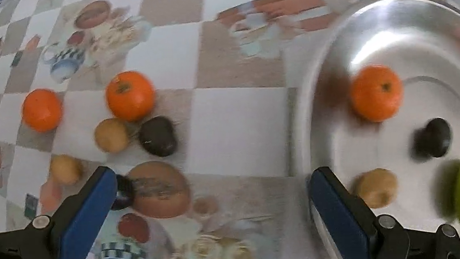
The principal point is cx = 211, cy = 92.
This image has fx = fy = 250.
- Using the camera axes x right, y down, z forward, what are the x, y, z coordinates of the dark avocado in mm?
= (-34, 23, 157)
